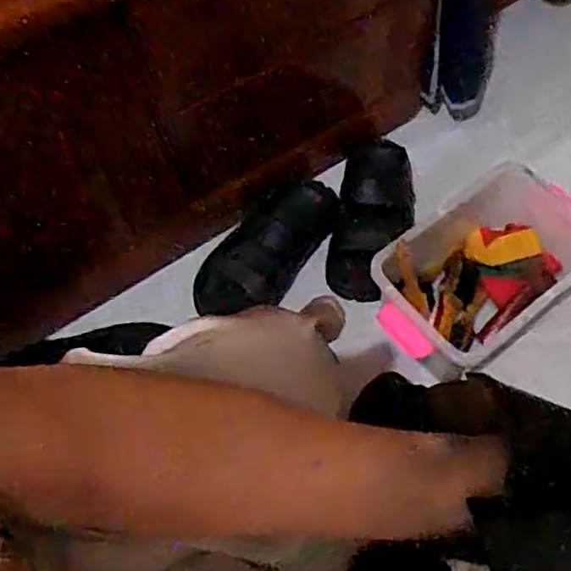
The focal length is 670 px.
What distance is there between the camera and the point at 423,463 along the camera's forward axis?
36.9 cm

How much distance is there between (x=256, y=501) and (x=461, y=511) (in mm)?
111

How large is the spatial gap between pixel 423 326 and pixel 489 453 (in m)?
0.502

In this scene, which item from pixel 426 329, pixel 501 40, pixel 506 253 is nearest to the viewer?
pixel 426 329

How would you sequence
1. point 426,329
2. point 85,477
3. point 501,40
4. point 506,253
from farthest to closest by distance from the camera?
point 501,40 → point 506,253 → point 426,329 → point 85,477

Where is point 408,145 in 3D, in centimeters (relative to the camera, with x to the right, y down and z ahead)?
(21.9, -24.9, 119.0)

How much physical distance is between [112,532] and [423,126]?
958 mm

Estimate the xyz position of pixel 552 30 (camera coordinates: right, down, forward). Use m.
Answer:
(0.497, -0.473, 1.238)

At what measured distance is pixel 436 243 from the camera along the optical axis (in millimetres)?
1004

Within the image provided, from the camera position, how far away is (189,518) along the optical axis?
0.364m

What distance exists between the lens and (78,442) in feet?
1.151

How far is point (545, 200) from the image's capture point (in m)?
0.975

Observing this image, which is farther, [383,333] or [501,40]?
[501,40]

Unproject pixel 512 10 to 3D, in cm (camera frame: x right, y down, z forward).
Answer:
(41.1, -49.8, 120.7)

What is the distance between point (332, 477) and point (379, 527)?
0.122 ft

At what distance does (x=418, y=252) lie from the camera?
1.009 m

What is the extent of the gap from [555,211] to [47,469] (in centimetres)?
84.8

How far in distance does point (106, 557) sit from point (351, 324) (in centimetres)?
57.7

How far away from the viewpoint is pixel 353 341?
2.916 feet

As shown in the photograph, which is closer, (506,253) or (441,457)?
(441,457)

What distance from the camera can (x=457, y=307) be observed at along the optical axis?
0.956 meters

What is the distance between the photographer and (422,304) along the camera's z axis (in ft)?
3.173
